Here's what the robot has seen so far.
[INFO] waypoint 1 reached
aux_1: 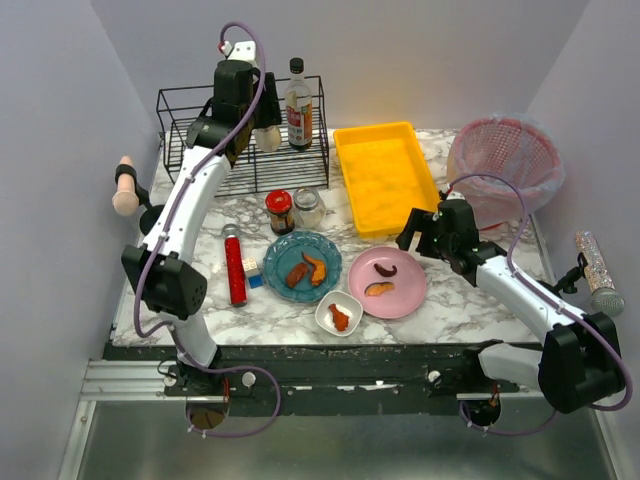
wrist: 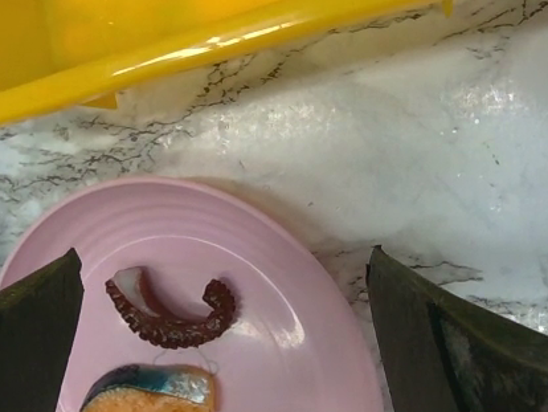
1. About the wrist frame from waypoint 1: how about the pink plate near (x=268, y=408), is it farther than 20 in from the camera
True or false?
False
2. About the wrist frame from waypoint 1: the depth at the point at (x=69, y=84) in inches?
About 7.4 in
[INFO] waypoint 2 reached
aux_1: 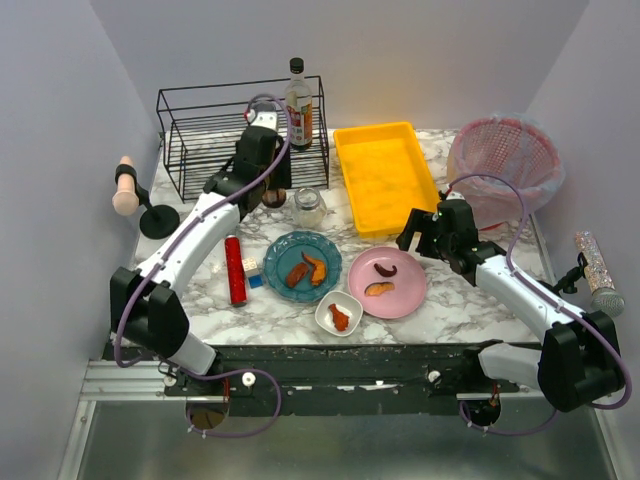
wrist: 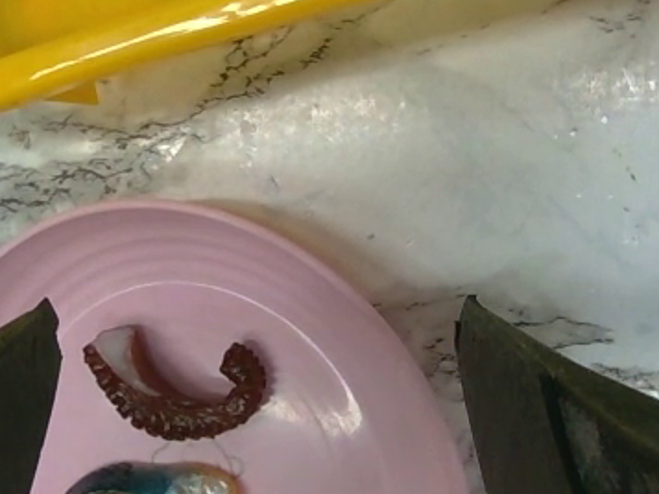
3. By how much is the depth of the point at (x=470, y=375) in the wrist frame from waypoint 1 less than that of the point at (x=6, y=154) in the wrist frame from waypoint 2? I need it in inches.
7.0 in
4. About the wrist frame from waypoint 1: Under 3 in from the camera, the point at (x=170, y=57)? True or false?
False
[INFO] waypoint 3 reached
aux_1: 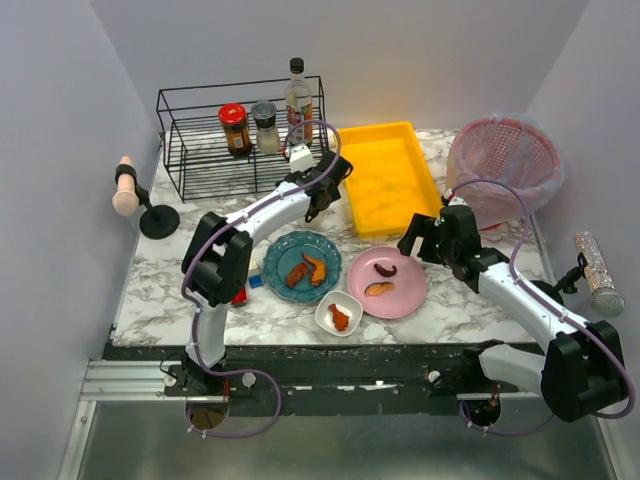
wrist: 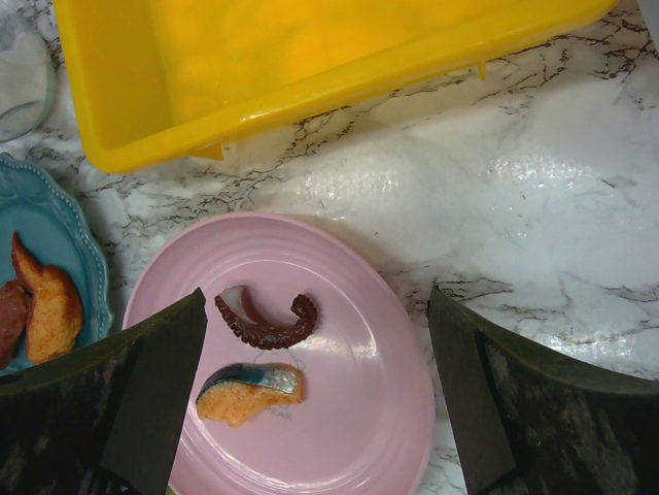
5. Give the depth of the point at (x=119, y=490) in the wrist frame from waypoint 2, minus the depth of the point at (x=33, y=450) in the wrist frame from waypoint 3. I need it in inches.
7.3 in
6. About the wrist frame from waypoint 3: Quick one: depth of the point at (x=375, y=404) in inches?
About 9.1 in
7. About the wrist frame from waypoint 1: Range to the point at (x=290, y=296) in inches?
About 9.2 in
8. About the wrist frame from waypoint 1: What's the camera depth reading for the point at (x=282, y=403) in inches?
About 9.4 in
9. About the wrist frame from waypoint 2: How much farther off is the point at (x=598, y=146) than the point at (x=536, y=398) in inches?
About 4.0 in
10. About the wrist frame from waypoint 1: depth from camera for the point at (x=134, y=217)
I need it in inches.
About 9.8 in
